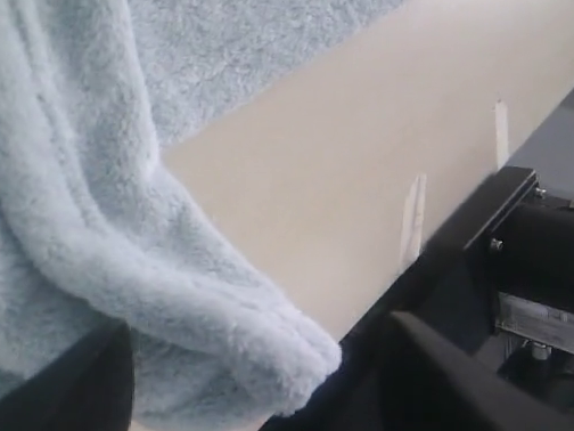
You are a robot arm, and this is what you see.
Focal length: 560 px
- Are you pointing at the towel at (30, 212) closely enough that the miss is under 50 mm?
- No
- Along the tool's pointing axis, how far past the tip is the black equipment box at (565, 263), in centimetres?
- Approximately 22.5 cm
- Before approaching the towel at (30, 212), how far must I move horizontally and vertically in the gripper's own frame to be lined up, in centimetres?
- 6.5 cm to the left, 2.1 cm up
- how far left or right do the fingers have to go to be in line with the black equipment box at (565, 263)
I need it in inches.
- 7.6 in to the right
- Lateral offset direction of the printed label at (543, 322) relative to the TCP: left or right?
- Right
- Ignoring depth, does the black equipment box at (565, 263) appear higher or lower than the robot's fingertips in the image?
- Higher
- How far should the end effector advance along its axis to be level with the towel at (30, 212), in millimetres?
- Approximately 50 mm
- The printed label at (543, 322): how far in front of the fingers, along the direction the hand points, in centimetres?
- Approximately 23.3 cm
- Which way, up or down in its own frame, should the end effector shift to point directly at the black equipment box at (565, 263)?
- Down
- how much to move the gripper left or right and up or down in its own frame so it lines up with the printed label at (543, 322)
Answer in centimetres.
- 19.1 cm to the right, 11.8 cm down
